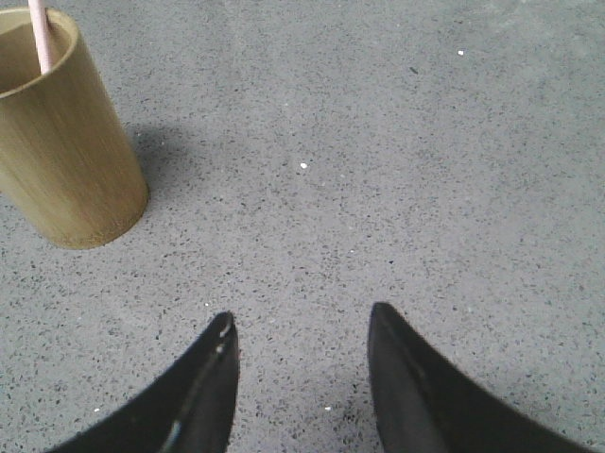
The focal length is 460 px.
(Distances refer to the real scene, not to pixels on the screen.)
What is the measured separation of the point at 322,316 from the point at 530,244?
149 millimetres

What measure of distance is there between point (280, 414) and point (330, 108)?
0.250m

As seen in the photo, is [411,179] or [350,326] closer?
[350,326]

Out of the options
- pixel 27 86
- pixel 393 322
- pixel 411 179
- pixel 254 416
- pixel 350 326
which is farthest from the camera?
pixel 411 179

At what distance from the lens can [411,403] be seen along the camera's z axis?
7.8 cm

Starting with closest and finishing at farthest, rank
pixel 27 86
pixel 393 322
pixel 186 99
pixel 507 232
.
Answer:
pixel 393 322 → pixel 27 86 → pixel 507 232 → pixel 186 99

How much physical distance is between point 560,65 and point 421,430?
0.448 m

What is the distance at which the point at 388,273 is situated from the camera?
30.1 centimetres

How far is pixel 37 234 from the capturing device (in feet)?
1.063

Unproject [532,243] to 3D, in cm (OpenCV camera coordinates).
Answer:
(15.5, 1.8, 31.3)

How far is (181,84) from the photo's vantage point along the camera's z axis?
42.1 cm

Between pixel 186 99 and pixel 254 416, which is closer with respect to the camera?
pixel 254 416

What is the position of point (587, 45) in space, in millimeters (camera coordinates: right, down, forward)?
(272, -161, 443)

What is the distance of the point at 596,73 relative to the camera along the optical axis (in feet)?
1.374

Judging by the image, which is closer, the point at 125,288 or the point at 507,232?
the point at 125,288

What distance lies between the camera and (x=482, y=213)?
0.328 metres

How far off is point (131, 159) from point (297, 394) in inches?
7.09

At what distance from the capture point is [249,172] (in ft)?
1.169

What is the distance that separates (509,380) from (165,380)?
235mm

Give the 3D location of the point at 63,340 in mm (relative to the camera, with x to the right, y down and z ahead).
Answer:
(-140, 74, 279)

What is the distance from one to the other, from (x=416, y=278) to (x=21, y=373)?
0.789ft

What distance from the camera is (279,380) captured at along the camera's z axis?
0.861 ft

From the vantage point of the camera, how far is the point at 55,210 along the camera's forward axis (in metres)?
0.277
